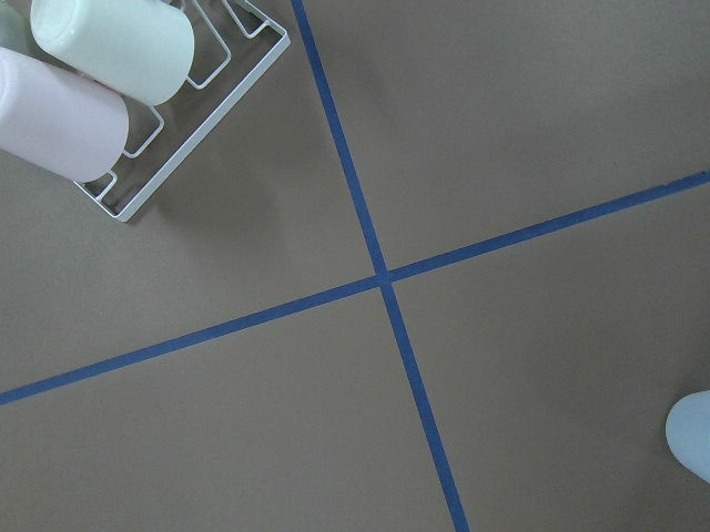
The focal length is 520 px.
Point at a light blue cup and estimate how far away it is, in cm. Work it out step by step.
Pixel: (689, 418)
Edges: (687, 396), (687, 468)
Span in the image = 468 - 396 = 72 px
True span ~ 4.8 cm
Distance = focal length * true span / span in the image = 520 * 4.8 / 72 = 34.7 cm
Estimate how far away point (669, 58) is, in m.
0.424
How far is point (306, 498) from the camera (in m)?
0.396
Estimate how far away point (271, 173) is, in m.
0.450
